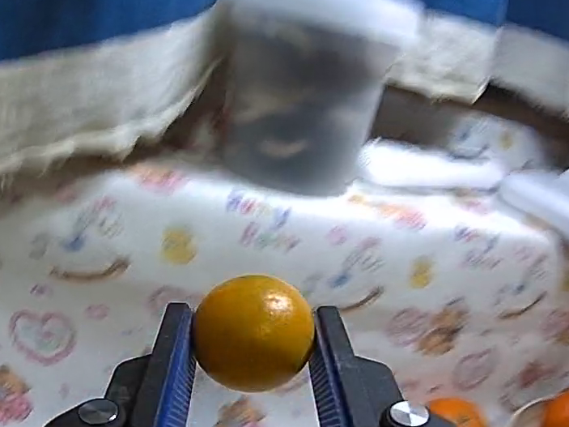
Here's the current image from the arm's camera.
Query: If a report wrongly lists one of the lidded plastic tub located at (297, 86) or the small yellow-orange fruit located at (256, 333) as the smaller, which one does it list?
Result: the lidded plastic tub
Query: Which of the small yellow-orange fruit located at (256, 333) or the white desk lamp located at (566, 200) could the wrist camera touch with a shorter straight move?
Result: the small yellow-orange fruit
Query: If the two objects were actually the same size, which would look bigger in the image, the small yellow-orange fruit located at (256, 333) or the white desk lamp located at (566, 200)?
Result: the small yellow-orange fruit
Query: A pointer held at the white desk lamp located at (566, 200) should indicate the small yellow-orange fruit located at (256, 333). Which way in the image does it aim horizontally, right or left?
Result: left
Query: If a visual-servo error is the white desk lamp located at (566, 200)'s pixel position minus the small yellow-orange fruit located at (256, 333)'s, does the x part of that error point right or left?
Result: right
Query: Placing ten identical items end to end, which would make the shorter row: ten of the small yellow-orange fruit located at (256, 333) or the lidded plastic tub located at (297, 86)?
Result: the small yellow-orange fruit
